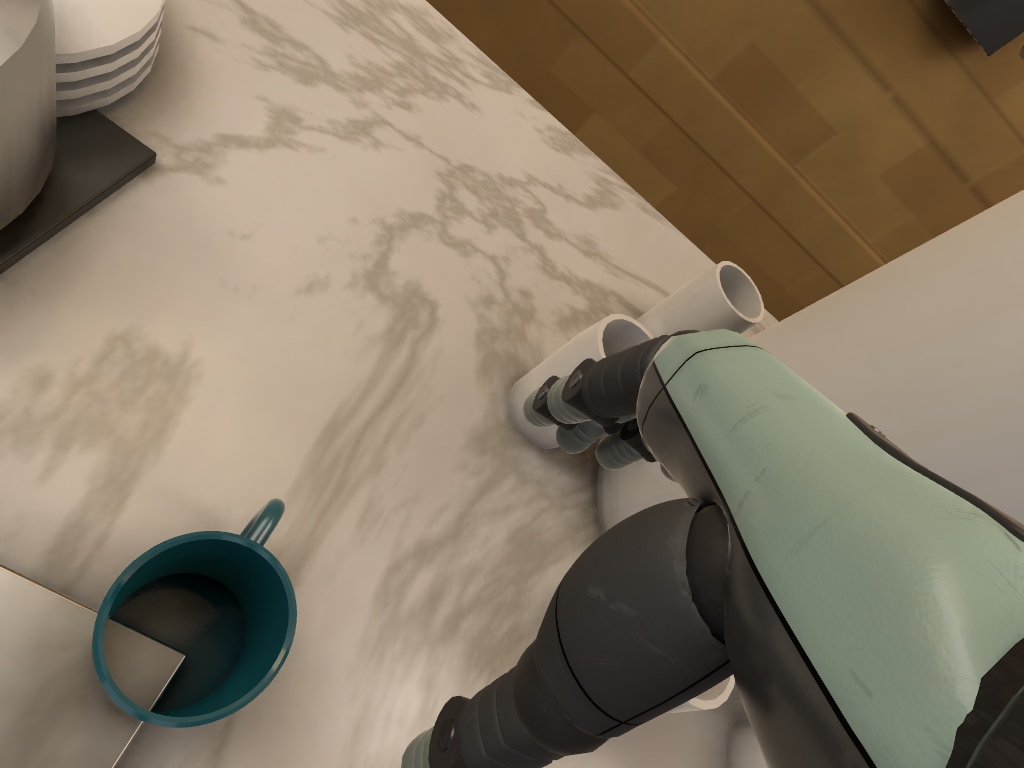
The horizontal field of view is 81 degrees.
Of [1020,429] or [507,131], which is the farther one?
[507,131]

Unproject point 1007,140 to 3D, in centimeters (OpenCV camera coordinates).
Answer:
(107.6, -52.9, 130.3)

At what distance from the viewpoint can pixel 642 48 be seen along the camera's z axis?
1.396 m

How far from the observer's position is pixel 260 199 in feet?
1.664

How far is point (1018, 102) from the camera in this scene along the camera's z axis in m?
1.248

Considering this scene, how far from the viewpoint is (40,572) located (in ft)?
1.086

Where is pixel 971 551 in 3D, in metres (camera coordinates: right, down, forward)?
(0.052, 0.019, 0.068)

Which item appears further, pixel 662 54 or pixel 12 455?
pixel 662 54

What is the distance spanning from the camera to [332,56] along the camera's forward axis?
62.7cm

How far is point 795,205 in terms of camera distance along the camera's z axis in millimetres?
1552

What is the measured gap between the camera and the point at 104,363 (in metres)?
0.391

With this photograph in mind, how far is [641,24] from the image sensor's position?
1.361m

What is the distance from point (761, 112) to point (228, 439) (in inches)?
56.78

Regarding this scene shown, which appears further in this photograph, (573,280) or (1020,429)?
(573,280)

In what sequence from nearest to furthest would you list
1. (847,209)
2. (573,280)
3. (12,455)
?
(12,455) < (573,280) < (847,209)

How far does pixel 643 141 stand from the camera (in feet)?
5.100

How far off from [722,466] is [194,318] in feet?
1.420

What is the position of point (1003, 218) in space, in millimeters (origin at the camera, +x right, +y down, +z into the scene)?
(295, -99, 360)

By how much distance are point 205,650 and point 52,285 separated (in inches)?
10.02

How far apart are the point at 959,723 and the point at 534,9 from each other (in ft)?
5.344

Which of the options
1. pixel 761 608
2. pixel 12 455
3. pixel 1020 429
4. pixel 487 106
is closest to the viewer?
pixel 761 608

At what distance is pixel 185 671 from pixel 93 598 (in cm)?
6.6

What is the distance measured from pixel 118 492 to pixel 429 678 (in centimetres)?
23.8
